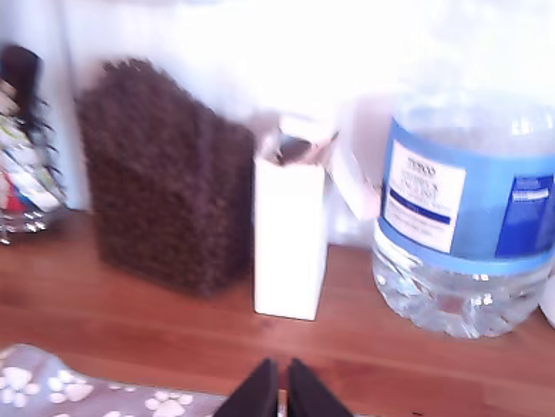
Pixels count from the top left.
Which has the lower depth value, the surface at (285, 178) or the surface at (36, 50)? The surface at (285, 178).
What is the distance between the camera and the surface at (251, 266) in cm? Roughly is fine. Approx. 64 centimeters.
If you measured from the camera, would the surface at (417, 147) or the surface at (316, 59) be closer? The surface at (417, 147).
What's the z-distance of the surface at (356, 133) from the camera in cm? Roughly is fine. Approx. 60 centimeters.
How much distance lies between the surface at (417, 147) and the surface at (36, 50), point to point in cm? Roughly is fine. Approx. 38 centimeters.
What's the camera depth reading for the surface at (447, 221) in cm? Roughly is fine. Approx. 50 centimeters.
